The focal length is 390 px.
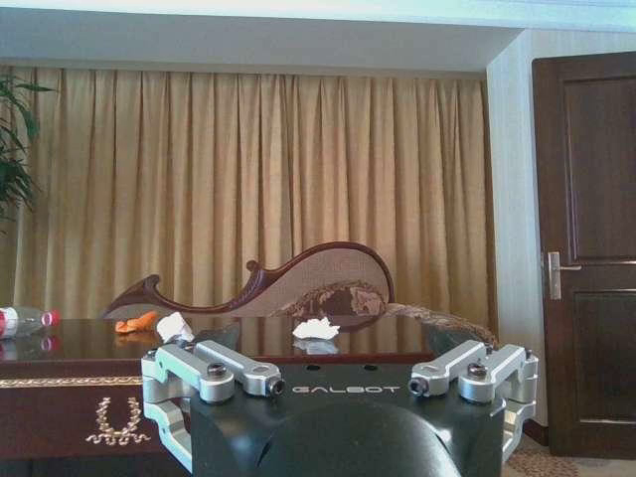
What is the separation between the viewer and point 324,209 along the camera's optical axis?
9.392ft

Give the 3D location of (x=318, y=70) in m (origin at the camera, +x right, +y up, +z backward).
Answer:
(0.031, 1.229, -2.799)

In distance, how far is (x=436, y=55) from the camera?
2.47 metres

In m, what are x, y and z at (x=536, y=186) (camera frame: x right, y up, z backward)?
(1.166, 0.285, -2.036)

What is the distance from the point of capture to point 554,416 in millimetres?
1907

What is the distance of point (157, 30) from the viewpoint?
7.114 feet

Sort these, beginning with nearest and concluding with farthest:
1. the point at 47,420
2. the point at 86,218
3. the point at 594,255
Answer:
the point at 47,420, the point at 594,255, the point at 86,218

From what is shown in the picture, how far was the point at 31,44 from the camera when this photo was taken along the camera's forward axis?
7.689ft

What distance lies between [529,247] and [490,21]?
1.27 metres

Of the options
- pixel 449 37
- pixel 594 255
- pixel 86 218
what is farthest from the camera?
pixel 86 218

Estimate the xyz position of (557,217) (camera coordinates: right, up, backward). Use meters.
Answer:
(1.229, 0.118, -1.951)

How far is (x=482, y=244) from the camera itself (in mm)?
2896

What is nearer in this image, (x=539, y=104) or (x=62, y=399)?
(x=62, y=399)

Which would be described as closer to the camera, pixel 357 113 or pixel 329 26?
pixel 329 26

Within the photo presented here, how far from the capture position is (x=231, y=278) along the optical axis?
272.5cm

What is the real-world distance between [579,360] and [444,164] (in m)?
1.59

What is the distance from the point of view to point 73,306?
264.3cm

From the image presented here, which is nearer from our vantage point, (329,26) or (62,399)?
(62,399)

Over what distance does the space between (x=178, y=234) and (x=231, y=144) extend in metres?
0.74

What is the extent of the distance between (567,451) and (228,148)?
8.759 feet

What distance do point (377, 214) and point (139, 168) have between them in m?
1.73

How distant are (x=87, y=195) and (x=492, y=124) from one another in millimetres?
2766

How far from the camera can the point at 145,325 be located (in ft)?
2.81
